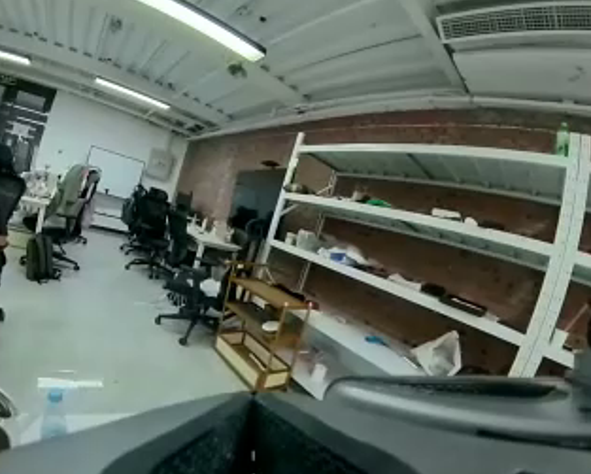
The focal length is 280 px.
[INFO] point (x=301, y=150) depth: 2.37 meters
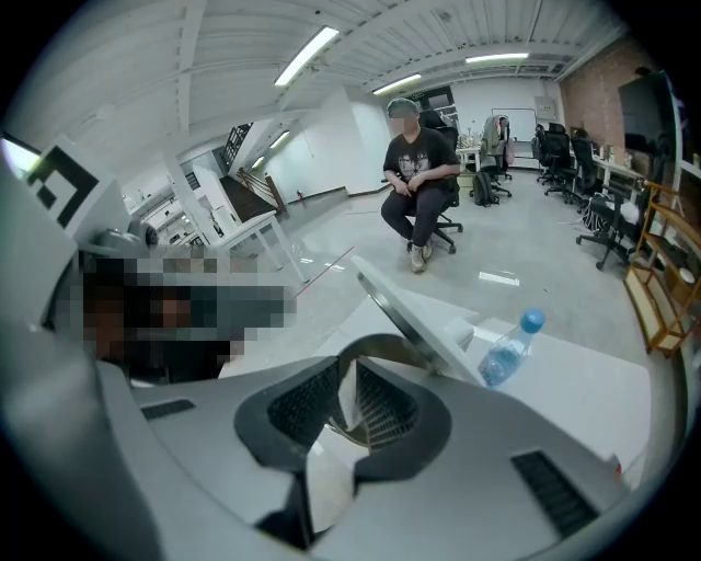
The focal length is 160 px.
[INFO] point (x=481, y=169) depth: 1.66 meters
